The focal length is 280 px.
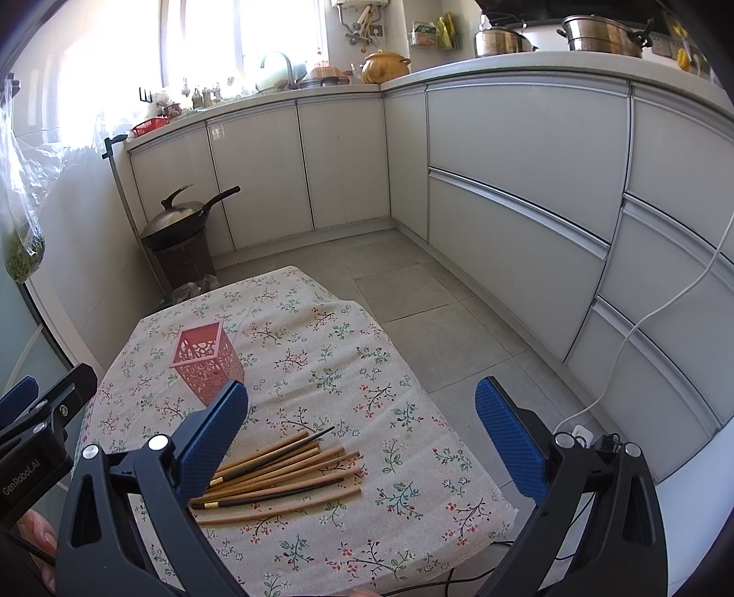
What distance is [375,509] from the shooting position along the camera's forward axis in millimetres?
246

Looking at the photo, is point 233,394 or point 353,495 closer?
point 233,394

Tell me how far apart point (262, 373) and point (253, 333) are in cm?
9.7

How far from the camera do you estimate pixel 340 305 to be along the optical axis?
551 mm

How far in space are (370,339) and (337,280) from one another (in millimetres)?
713

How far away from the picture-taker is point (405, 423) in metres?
0.332

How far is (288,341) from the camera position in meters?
0.480

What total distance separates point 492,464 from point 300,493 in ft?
1.451

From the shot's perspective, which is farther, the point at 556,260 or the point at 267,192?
the point at 267,192

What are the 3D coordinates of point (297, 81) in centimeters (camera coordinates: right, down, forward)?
(-37.3, -129.3, 124.4)

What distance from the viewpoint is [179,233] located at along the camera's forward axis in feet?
2.866

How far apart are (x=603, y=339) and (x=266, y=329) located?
2.270 feet

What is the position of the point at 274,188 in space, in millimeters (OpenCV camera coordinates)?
(-403, -528, 1180)

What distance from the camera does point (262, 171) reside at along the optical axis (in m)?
1.114

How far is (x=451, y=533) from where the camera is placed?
0.209 metres

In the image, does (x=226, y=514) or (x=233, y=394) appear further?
(x=226, y=514)

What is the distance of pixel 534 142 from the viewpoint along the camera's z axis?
470mm
